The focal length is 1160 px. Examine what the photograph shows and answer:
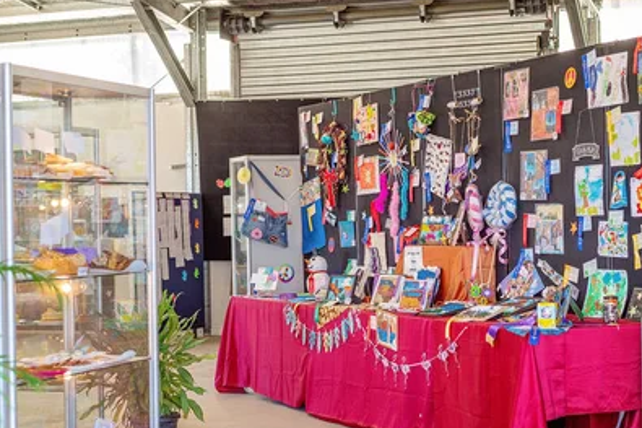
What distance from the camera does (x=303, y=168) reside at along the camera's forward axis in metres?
10.6

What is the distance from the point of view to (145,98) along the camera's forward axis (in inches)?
213

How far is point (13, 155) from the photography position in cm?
455

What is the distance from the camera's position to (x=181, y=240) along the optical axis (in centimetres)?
1490

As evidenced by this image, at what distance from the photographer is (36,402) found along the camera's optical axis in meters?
5.55

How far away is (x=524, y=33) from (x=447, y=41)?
3.10 feet

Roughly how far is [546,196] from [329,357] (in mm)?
2182

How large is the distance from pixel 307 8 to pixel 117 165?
9.74 metres

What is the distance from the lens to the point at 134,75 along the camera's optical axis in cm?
1583

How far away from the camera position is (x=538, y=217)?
7.64 m

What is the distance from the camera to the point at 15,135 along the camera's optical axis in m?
4.57

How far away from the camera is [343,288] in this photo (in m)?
9.33

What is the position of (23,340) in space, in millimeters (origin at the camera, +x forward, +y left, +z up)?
(4714, 1213, -517)

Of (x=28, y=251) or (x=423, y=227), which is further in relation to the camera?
(x=423, y=227)

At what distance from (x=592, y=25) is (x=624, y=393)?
302 inches

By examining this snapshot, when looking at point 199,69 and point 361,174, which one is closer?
point 361,174

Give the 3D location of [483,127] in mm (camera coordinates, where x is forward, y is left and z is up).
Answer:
(8143, -1141, 604)

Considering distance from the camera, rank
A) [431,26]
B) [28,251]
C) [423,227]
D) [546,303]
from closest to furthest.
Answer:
[28,251] → [546,303] → [423,227] → [431,26]

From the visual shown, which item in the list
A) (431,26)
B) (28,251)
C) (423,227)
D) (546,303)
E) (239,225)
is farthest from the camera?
(431,26)

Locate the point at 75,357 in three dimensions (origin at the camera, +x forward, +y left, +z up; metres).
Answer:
(5.03, 1.07, -0.62)

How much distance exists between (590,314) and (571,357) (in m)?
0.70

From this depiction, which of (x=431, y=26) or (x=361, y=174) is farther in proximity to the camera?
(x=431, y=26)

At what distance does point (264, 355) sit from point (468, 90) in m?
3.03
